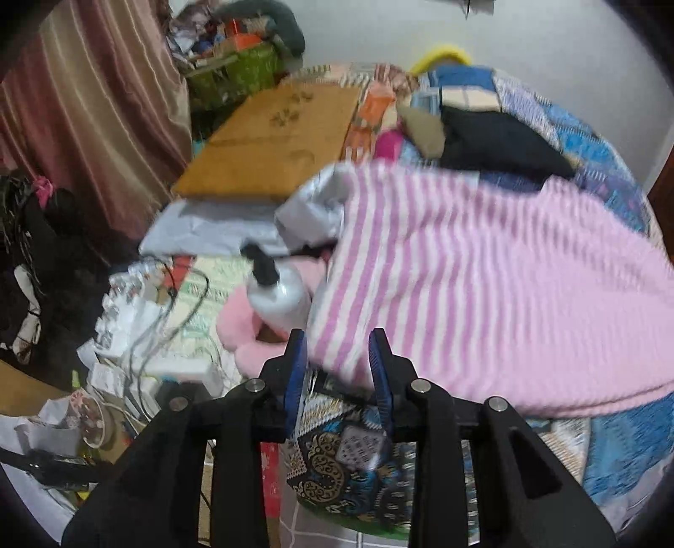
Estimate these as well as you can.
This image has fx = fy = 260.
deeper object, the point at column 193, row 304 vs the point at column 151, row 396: The point at column 193, row 304.
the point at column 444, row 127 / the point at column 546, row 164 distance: 19.1 cm.
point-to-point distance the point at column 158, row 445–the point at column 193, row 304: 40.7 cm.
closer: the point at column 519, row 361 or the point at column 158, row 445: The point at column 158, row 445.
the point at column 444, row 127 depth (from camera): 37.2 cm.
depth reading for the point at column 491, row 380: 12.1 cm.
